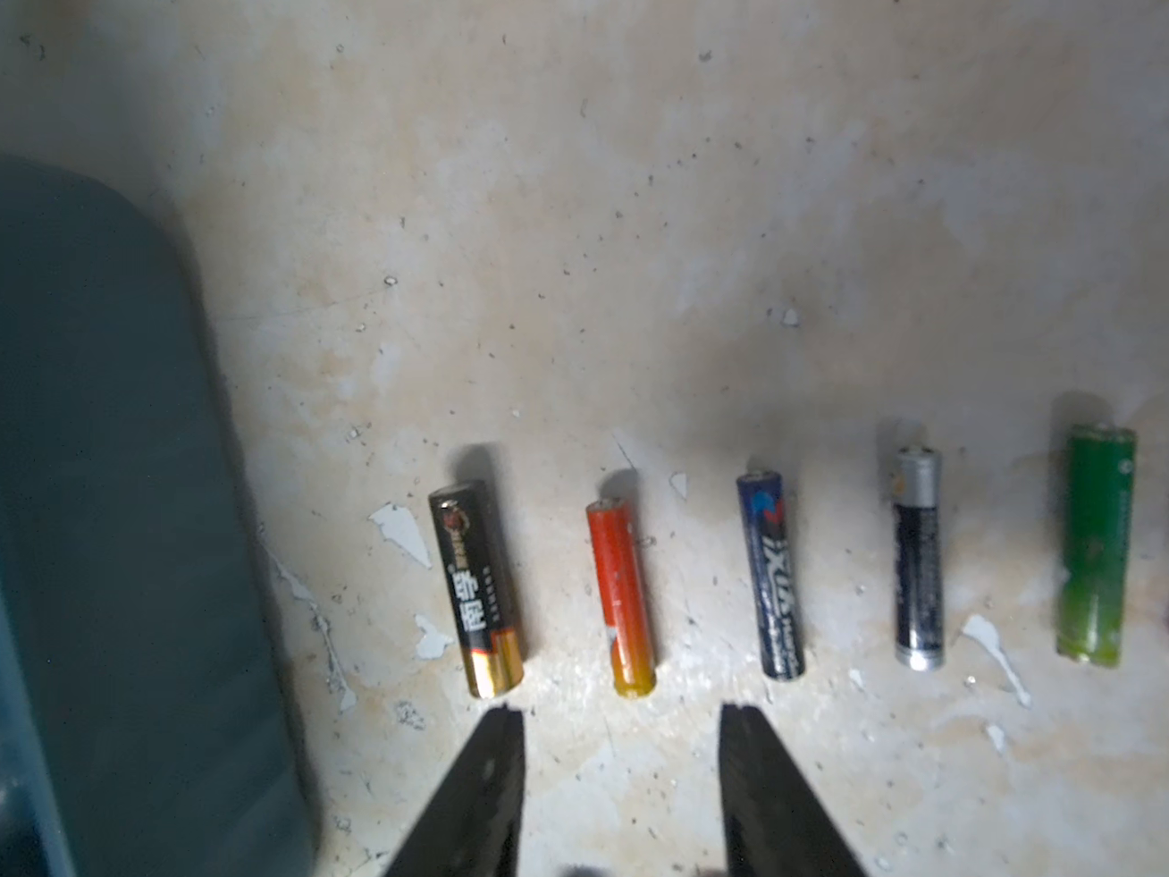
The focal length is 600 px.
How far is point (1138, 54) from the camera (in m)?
0.11
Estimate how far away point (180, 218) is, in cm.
17.3
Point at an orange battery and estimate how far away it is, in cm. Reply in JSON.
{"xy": [609, 513], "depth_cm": 13.9}
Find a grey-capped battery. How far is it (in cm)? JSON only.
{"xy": [919, 461], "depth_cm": 12.1}
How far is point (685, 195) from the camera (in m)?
0.14
